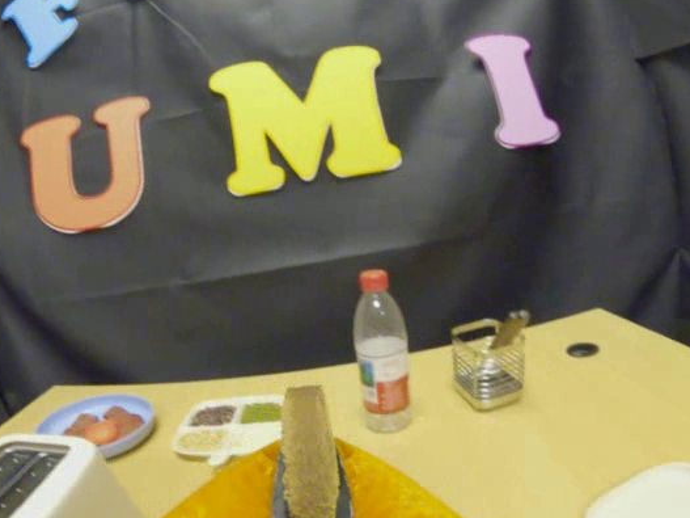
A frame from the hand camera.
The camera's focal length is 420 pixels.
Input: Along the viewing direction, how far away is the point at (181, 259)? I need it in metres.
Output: Around 0.806 metres.
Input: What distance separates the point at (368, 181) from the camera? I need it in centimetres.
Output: 84.9 centimetres from the camera.
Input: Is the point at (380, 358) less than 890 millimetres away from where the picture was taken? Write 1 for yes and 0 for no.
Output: 1
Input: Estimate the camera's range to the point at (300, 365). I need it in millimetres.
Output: I'd say 858 millimetres.
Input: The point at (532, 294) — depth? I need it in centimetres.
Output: 91.0 centimetres or so.
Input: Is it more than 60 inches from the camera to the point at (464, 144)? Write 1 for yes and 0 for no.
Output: 0
